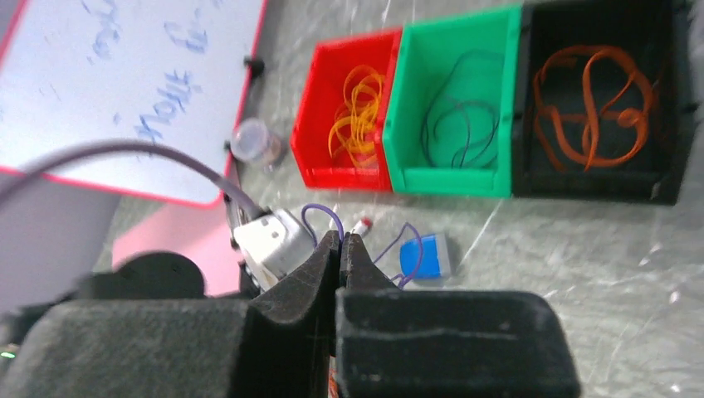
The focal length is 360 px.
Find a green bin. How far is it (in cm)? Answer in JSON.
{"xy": [451, 107], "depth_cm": 42.7}
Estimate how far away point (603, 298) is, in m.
0.305
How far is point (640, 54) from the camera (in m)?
0.345
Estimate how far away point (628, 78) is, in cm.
34.7
